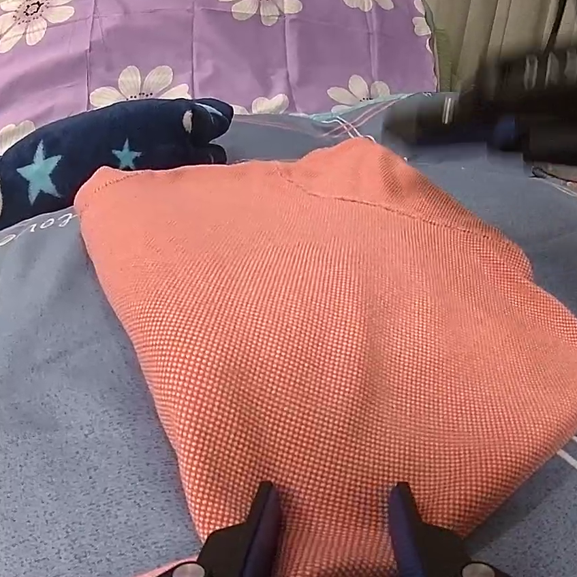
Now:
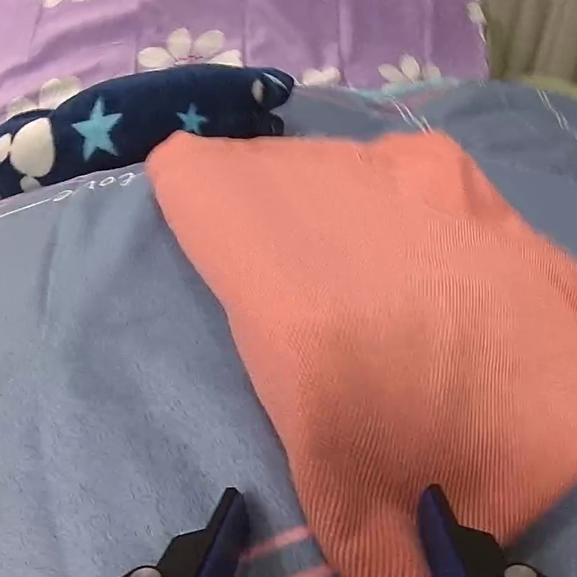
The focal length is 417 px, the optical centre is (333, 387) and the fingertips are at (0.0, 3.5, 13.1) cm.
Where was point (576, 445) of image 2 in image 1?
[527, 432]
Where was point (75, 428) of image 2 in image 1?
out of view
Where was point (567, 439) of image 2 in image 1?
[517, 427]
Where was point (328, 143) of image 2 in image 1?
[249, 163]
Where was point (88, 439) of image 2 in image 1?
[9, 470]
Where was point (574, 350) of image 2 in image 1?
[519, 333]
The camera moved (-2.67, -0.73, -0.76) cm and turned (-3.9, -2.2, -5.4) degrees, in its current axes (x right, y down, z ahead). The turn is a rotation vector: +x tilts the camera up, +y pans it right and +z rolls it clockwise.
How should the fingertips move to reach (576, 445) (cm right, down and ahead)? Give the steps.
In image 1: (527, 432)
Lens distortion: too large to triangulate
Depth by eye ≈ 14.0 cm
Right of the camera ≈ 9.4 cm
Down from the camera ≈ 2.2 cm
Offset = (right, down, depth) − fingertips = (9.4, 2.2, 14.0) − (0.0, 3.5, 13.1) = (9.4, -1.3, 0.9) cm
If I closed now, would that point be between the fingertips? no
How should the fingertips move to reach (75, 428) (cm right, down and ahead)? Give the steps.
In image 1: out of view, so can't triangulate
Depth by eye ≈ 12.7 cm
Right of the camera ≈ -9.2 cm
Down from the camera ≈ 1.4 cm
Offset = (right, down, depth) − fingertips = (-9.2, 1.4, 12.7) − (0.0, 3.5, 13.1) = (-9.2, -2.1, -0.4) cm
If I closed now, would that point be between the fingertips? no
